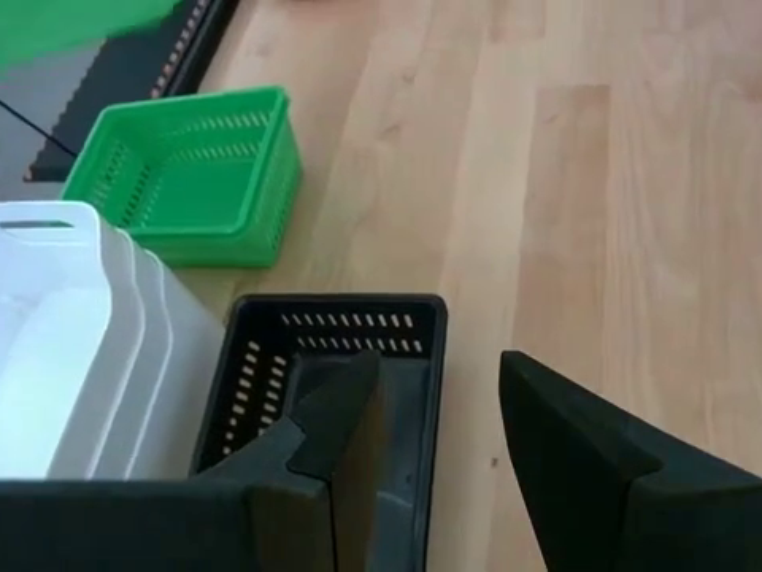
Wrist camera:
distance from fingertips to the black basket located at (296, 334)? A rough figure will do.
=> roughly 20 centimeters
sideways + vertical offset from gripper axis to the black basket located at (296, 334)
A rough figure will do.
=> left by 7 centimeters and down by 7 centimeters
